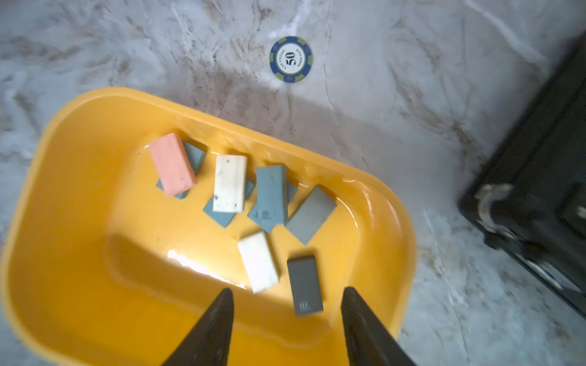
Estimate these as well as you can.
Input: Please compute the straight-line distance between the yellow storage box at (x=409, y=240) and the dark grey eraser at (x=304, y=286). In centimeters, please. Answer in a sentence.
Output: The distance separating the yellow storage box at (x=409, y=240) and the dark grey eraser at (x=304, y=286) is roughly 9.5 centimeters.
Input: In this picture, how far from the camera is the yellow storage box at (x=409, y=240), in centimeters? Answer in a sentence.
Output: The estimated depth of the yellow storage box at (x=409, y=240) from the camera is 12.6 centimeters.
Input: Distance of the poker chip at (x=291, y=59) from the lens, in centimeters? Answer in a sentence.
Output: The camera is separated from the poker chip at (x=291, y=59) by 19.2 centimeters.
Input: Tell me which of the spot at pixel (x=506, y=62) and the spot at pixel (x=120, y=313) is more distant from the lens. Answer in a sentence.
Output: Between the spot at pixel (x=506, y=62) and the spot at pixel (x=120, y=313), the more distant from the lens is the spot at pixel (x=506, y=62).
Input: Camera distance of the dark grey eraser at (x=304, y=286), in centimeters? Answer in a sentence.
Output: In camera coordinates, the dark grey eraser at (x=304, y=286) has a depth of 17.9 centimeters.
